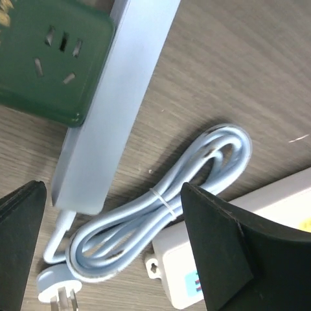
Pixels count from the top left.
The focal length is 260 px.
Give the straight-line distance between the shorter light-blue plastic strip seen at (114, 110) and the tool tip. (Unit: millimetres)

Looks like 46 millimeters.

